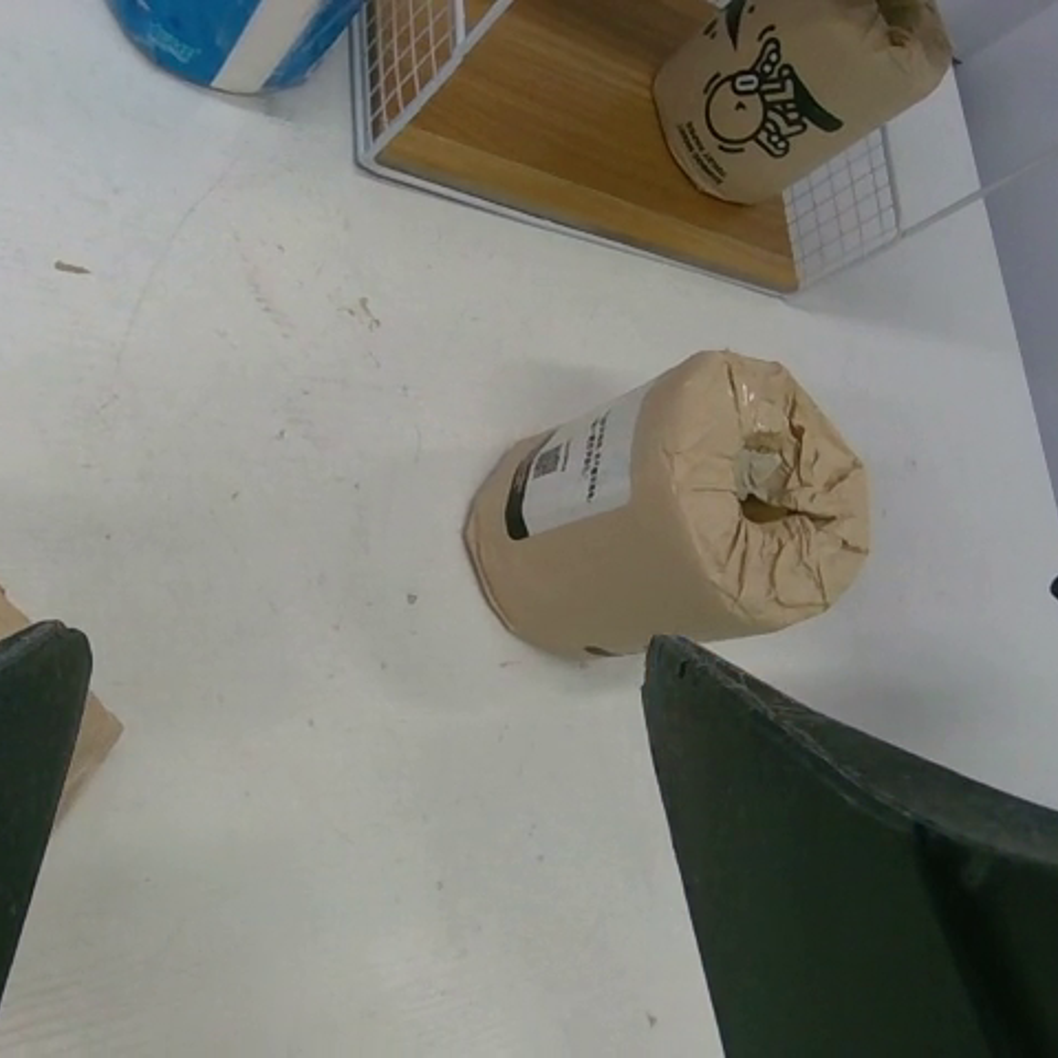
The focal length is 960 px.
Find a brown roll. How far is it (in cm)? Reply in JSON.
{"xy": [668, 516], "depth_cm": 32.8}
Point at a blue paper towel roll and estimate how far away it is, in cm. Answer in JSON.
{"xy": [225, 54], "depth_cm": 38.4}
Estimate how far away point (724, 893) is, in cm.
11.3
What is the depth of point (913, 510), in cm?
60.6
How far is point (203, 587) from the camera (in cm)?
35.6
